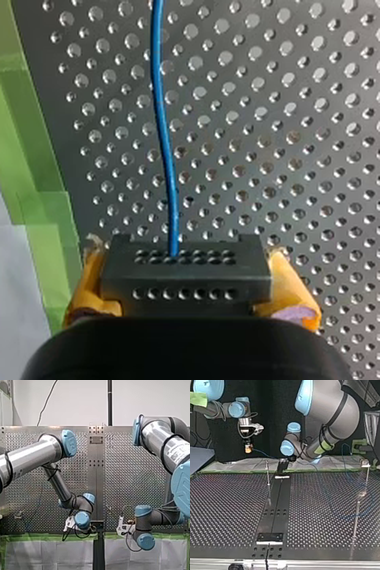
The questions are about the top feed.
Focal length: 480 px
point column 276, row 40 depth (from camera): 31.3 centimeters
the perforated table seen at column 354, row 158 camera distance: 34.3 centimeters
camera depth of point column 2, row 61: 32.8 centimeters
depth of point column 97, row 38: 31.9 centimeters
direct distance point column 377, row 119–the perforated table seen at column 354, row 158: 3.1 centimeters
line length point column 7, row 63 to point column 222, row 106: 15.1 centimeters
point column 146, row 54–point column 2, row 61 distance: 10.0 centimeters
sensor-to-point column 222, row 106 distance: 33.2 centimeters
